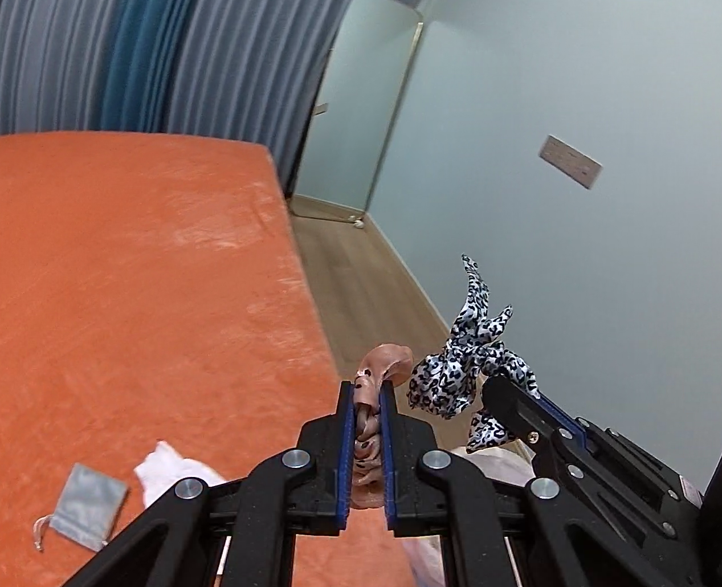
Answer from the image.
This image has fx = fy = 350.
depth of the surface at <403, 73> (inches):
71.3
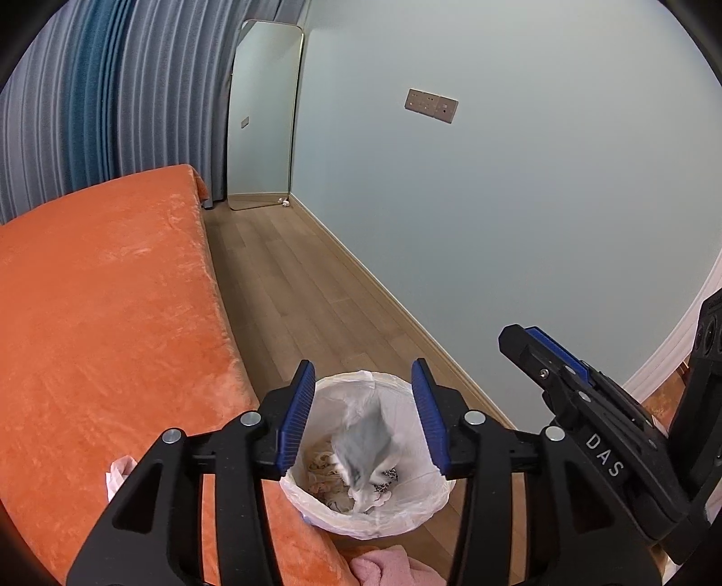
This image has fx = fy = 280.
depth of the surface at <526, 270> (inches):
29.6
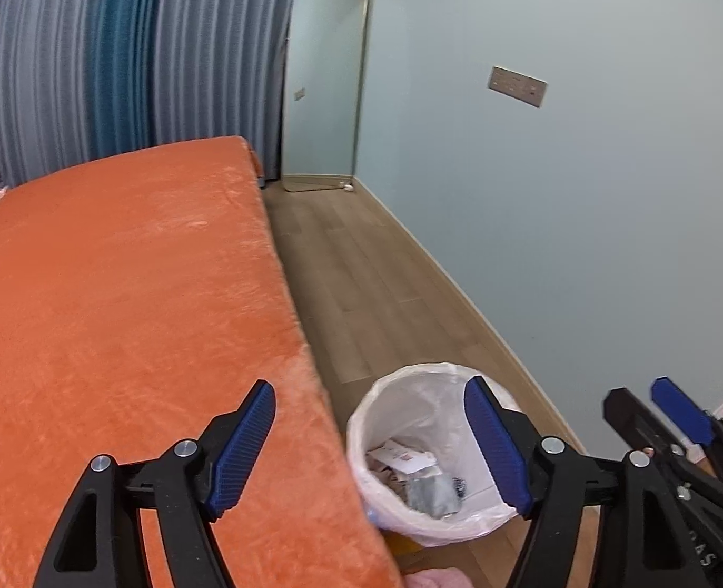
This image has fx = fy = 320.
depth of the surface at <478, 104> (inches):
39.9
